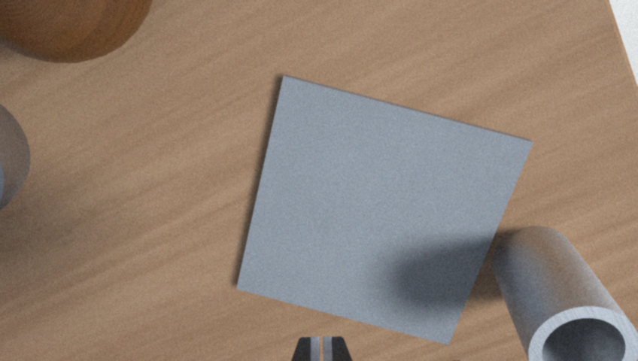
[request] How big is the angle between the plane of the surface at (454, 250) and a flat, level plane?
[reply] 0 degrees
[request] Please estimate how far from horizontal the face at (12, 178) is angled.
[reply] 85 degrees
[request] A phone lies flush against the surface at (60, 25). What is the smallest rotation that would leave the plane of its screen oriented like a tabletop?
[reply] 38 degrees
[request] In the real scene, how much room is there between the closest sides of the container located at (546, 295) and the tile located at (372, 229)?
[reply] 0.4 cm
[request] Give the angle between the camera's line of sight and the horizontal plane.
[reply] 68 degrees
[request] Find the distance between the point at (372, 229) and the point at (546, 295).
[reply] 7.3 cm
